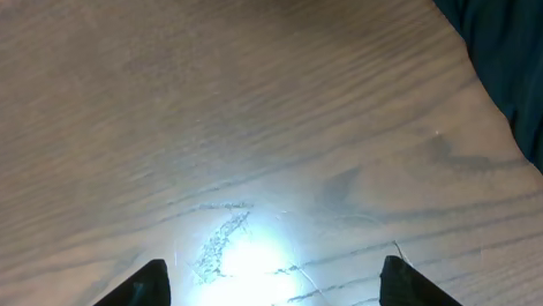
Query: Would rotating the camera to the left push the black garment @ [541, 2] further from the centre of view?
A. yes
B. no
Result: A
Query: Splitting the photo down the middle, which half would be safe to throw away if the part of the black garment @ [541, 2] is needed, left or right?
A. right
B. left
Result: B
